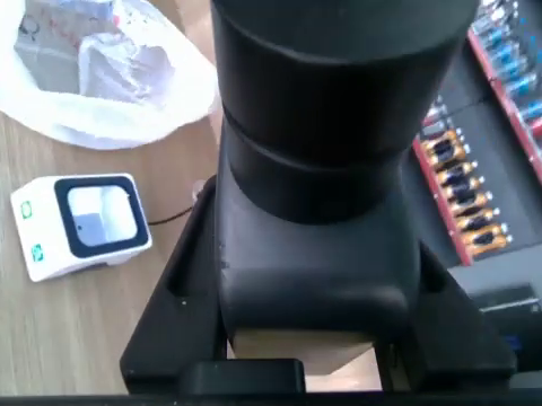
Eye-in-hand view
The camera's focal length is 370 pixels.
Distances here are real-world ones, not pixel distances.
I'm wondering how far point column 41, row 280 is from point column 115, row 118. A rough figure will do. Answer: 22 cm
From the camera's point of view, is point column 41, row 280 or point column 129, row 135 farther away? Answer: Point column 129, row 135
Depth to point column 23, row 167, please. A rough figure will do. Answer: 39 cm
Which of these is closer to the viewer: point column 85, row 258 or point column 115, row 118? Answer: Point column 85, row 258
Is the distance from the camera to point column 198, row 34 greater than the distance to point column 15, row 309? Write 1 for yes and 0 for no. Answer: 1
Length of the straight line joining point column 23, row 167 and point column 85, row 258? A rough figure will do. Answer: 13 cm
